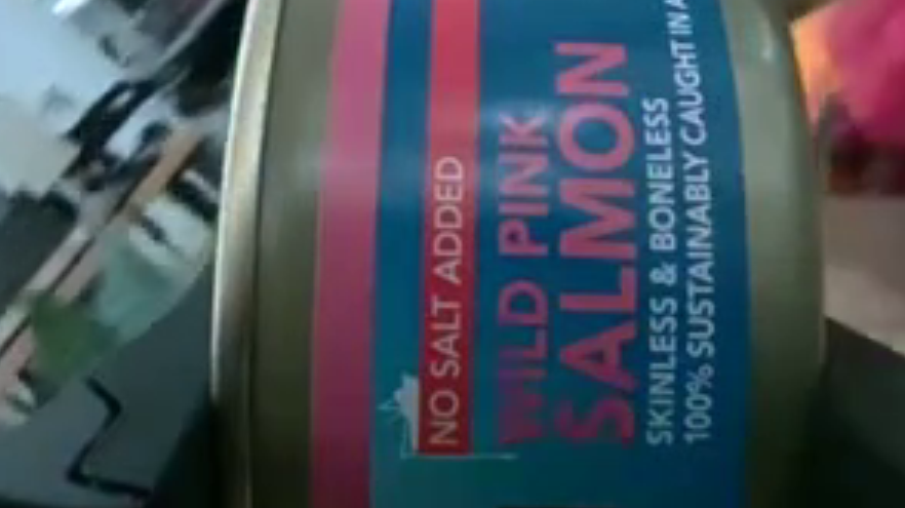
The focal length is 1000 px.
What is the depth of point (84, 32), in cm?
389.5
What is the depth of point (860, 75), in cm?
33.3
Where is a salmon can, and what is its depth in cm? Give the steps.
Location: (515, 275)
Opposite edges: (217, 274), (814, 274)
Span in pixels = 814 - 217 = 597 px
Actual span ~ 4.4 cm
Depth = focal length * actual span / span in pixels = 1000 * 4.4 / 597 = 7.4 cm
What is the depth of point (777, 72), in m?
0.079
